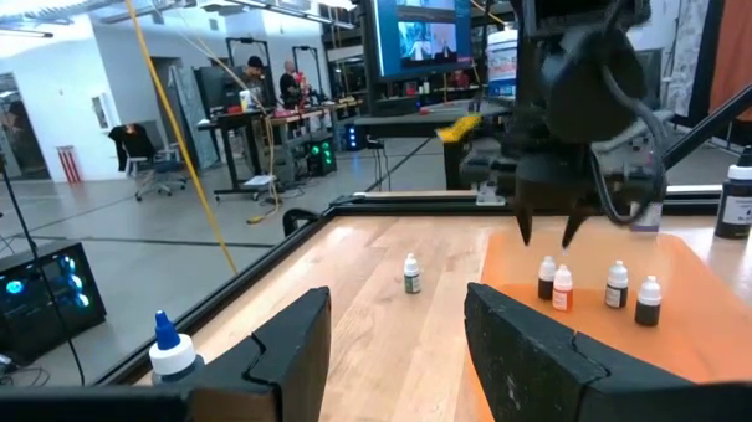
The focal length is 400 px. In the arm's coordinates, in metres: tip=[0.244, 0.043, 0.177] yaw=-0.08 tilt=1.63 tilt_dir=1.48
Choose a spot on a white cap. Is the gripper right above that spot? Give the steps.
White cap: pixel (648, 299)
Going straight down, the gripper lands: below the image
Offset right in the image ≈ 0.245 m
Offset up in the image ≈ 0.233 m
Image right, in the arm's axes = (cos(yaw), sin(yaw)) = (cos(-0.08), sin(-0.08)) = (0.997, -0.080)
Image up, in the arm's axes = (-sin(yaw), cos(yaw)) = (0.080, 0.997)
Move = offset right × image right + offset up × image up = 0.245 × (0.997, -0.080) + 0.233 × (0.080, 0.997) = (0.263, 0.213) m
New position = tip + move = (0.244, 0.043) + (0.263, 0.213) = (0.507, 0.256) m
Distance to move = √(0.263² + 0.213²) = 0.338 m
Lined up (within 0.02 m)? 0.338 ≥ 0.02, so no
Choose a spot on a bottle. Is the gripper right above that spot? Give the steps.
Bottle: pixel (175, 361)
Going straight down, the gripper lands: below the image
Offset right in the image ≈ -0.144 m
Offset up in the image ≈ 0.132 m
Image right, in the arm's axes = (cos(yaw), sin(yaw)) = (cos(-0.08), sin(-0.08)) = (0.997, -0.080)
Image up, in the arm's axes = (-sin(yaw), cos(yaw)) = (0.080, 0.997)
Move = offset right × image right + offset up × image up = -0.144 × (0.997, -0.080) + 0.132 × (0.080, 0.997) = (-0.133, 0.143) m
New position = tip + move = (0.244, 0.043) + (-0.133, 0.143) = (0.111, 0.186) m
Distance to move = √((-0.133)² + 0.143²) = 0.195 m
Lined up (within 0.02 m)? 0.195 ≥ 0.02, so no
